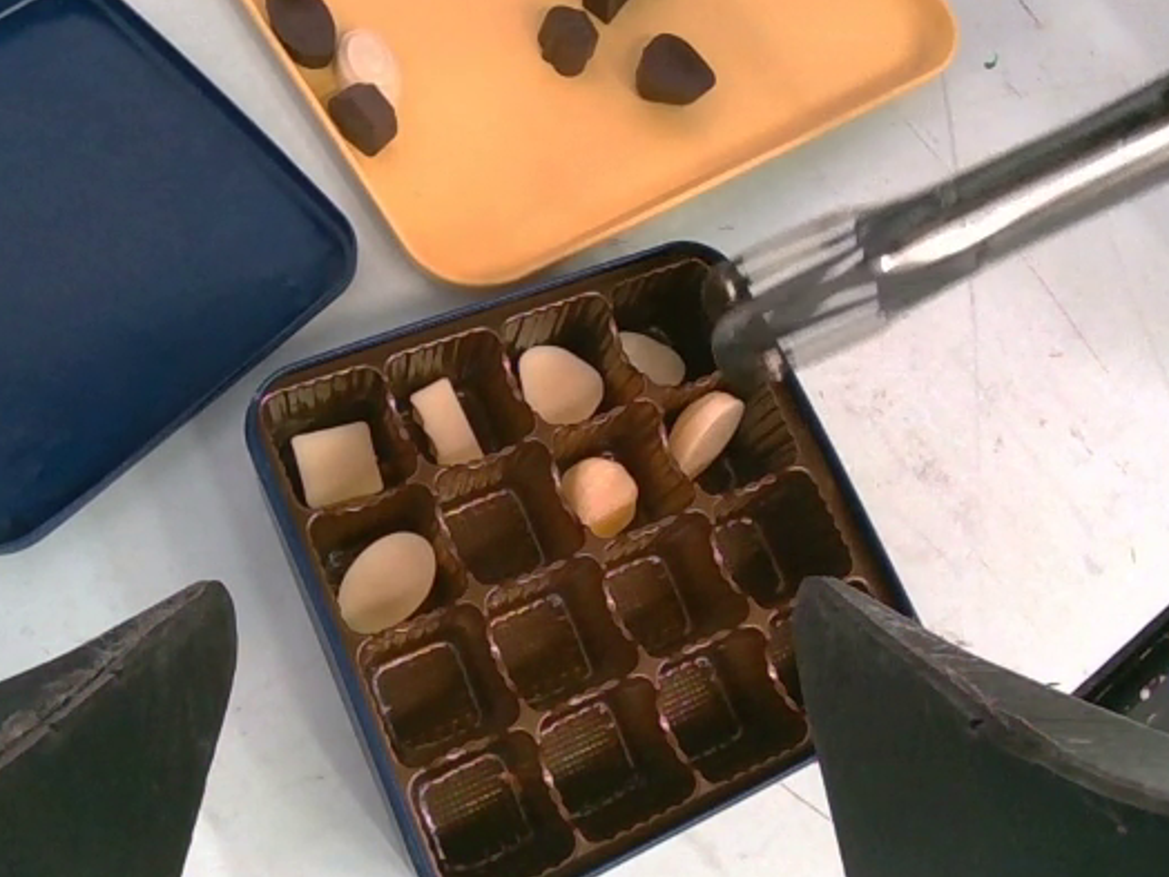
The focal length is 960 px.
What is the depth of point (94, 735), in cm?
10.0
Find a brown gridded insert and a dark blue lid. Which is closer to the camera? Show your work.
Brown gridded insert: pixel (581, 692), depth ≈ 31.6 cm
Dark blue lid: pixel (10, 244), depth ≈ 36.0 cm
Compare the depths: 31.6 < 36.0
Closer to the camera: brown gridded insert
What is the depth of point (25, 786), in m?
0.09
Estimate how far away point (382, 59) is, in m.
0.40
